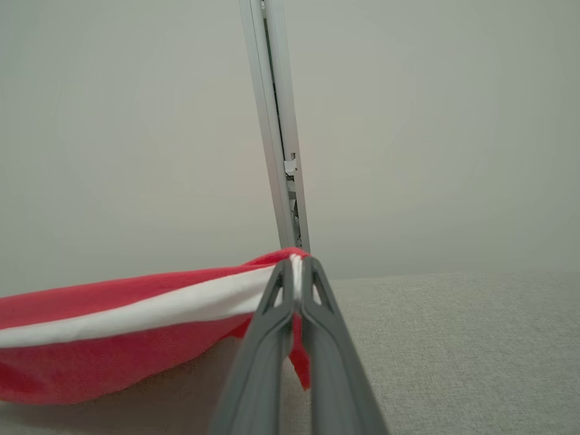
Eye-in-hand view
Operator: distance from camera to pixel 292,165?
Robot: Roughly 63.3 centimetres.
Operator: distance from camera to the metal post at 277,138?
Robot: Roughly 61.8 centimetres.
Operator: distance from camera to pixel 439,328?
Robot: Roughly 27.0 centimetres.
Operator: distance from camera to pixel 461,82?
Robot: Roughly 54.3 centimetres.
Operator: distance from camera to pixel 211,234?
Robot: Roughly 69.1 centimetres.
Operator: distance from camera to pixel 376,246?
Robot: Roughly 66.4 centimetres.
